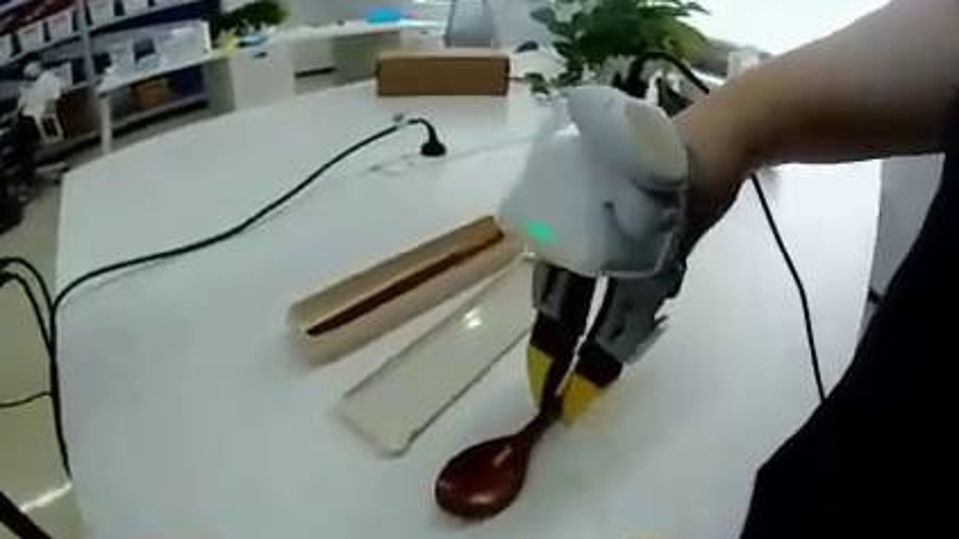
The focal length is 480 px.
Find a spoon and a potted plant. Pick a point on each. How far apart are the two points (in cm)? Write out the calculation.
Spoon: at (482, 478), depth ≈ 24.8 cm
Potted plant: at (607, 19), depth ≈ 81.3 cm
Gap across the image ≈ 80.6 cm
Depth gap = 81.3 - 24.8 = 56.5 cm
Distance = √(gap across the image² + depth gap²) = √(80.6² + 56.5²) = 98.4 cm
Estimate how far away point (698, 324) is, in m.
0.368
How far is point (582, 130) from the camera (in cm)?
16.4
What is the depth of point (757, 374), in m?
0.320
